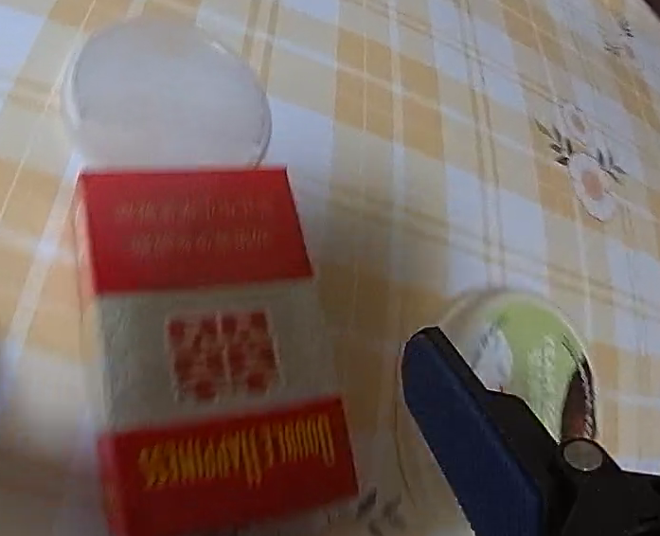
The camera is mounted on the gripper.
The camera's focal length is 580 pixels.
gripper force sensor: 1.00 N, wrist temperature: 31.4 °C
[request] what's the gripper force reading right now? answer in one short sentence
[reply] the gripper force reads 1.00 N.
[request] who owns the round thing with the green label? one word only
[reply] unknown
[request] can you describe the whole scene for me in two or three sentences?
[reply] a red and silver box sits on a yellow and white checked tablecloth with a floral print, with a round whitish translucent item just behind it. on the right, a dark blue and black gripper finger partly covers a round container with a green label. the picture is a bit blurry.
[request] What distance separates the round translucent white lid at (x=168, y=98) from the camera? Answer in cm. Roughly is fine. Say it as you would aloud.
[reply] seventeen centimetres
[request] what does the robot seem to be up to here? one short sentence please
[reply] it seems to be moving its gripper around some small items on a table, maybe to pick one up.
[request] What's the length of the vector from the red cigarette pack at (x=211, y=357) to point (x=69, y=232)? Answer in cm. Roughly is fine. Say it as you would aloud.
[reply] five centimetres
